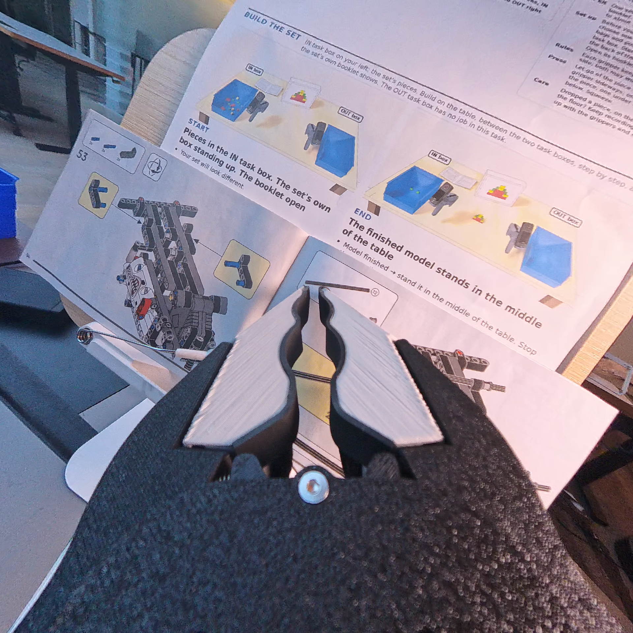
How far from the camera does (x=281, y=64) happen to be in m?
0.171

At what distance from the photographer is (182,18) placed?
3.545m

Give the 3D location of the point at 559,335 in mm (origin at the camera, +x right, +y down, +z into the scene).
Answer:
(127, 10, 139)

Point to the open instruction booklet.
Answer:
(154, 246)

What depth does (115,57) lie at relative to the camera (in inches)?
163.74

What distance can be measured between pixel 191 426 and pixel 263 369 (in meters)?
0.025

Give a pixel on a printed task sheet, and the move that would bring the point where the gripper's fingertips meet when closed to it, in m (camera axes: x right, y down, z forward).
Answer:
[411, 154], offset (0.055, -0.080, 0.003)

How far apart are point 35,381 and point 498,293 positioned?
445mm

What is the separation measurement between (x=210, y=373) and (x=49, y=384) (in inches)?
13.64

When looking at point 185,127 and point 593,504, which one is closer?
point 185,127

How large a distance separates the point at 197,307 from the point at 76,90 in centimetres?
345.2

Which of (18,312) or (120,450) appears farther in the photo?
(18,312)

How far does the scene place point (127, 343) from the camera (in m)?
0.182

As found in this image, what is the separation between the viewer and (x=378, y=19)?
0.166m

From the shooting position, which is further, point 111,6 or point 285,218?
point 111,6

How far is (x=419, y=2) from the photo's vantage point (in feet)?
0.542

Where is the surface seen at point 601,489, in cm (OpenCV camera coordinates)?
(178.4, 108.3, 166.1)

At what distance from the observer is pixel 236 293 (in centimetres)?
17.0

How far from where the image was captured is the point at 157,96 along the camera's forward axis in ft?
0.615
